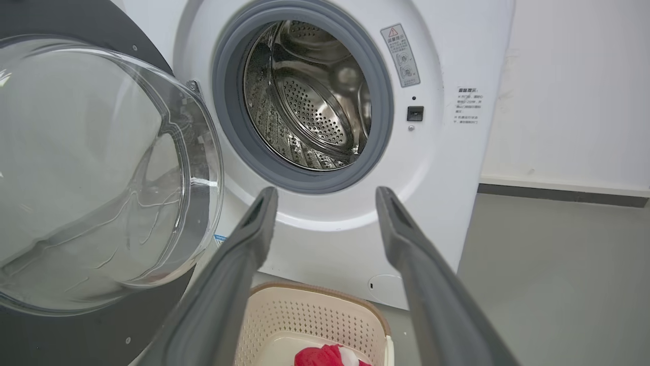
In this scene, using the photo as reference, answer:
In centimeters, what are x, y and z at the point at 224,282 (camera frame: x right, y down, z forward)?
(-2.8, 2.9, 7.0)

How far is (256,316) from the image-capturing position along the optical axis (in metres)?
0.54

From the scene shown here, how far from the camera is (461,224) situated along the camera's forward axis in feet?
1.35

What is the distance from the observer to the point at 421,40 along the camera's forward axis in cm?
32.0

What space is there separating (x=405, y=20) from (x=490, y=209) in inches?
32.40

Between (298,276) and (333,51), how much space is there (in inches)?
25.02

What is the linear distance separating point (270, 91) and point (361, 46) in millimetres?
532

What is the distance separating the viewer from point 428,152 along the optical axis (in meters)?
0.39

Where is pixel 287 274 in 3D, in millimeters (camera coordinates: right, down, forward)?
(-95, 255, 674)

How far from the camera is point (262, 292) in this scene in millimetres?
532

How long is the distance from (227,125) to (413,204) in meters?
0.39

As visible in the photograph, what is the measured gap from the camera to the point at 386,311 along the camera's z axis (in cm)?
60.5

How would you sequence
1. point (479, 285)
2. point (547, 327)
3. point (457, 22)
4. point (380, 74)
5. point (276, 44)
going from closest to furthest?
point (457, 22) → point (380, 74) → point (547, 327) → point (479, 285) → point (276, 44)

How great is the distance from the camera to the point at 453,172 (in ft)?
1.23

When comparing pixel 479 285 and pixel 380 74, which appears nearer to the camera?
pixel 380 74

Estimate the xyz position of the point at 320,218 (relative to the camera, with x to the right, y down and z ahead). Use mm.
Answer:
(-4, 84, 543)

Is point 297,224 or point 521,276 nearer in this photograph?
point 297,224

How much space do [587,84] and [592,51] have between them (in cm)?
9.2

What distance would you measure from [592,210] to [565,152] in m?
0.23

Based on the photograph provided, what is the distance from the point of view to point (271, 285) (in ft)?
1.75

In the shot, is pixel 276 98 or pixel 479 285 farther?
pixel 276 98

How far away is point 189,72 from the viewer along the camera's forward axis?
483 mm

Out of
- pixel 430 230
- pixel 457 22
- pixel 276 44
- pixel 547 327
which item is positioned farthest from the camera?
pixel 276 44
